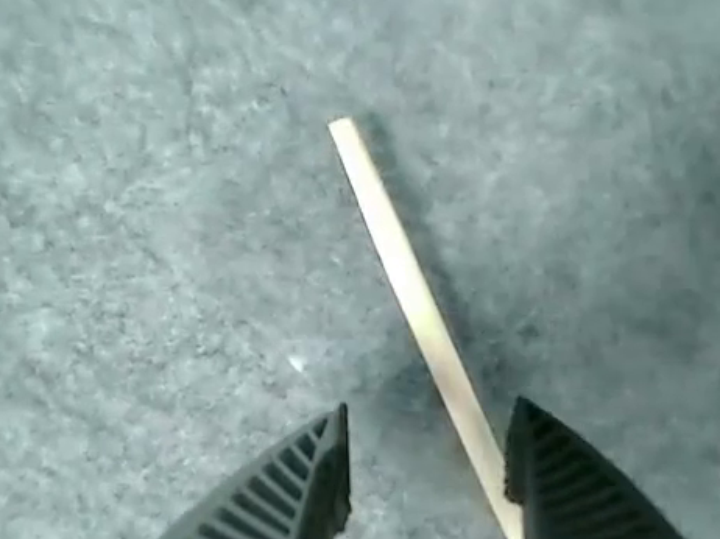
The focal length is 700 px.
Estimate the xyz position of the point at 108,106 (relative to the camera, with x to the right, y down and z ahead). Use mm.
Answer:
(-43, -28, 127)

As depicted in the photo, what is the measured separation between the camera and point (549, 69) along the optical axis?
12.0 cm

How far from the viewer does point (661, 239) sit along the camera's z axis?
12.4 cm

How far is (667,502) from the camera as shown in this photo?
135 mm

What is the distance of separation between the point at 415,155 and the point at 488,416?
0.05 meters

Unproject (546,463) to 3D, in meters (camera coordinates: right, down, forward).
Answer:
(0.029, 0.030, 0.105)

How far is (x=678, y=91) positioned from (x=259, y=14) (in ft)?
0.23

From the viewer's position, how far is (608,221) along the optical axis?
0.12m

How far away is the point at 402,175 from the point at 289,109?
0.02 meters

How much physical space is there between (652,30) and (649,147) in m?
0.02

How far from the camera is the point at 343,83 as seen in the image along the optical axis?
0.12 metres

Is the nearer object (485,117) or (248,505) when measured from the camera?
(248,505)

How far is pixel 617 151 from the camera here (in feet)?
0.40

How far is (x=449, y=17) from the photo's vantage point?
0.12m

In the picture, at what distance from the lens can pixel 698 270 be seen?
0.12 m

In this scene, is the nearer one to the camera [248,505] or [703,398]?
[248,505]

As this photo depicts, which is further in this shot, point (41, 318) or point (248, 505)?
point (41, 318)
